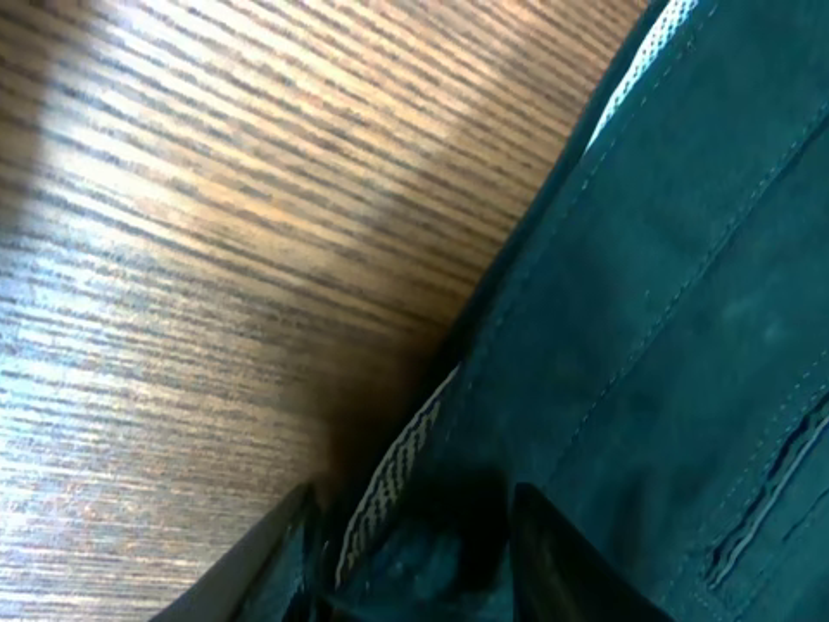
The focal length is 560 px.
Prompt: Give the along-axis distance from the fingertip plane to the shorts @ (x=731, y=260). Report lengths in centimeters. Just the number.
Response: 4.4

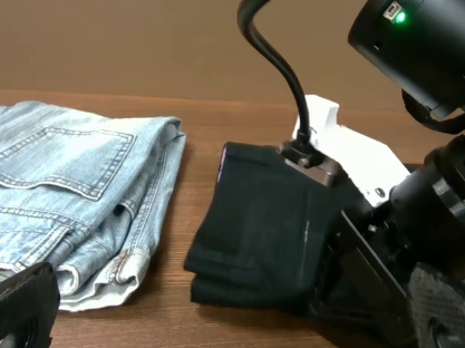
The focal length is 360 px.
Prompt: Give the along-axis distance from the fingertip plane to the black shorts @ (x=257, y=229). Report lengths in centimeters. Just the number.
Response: 19.7

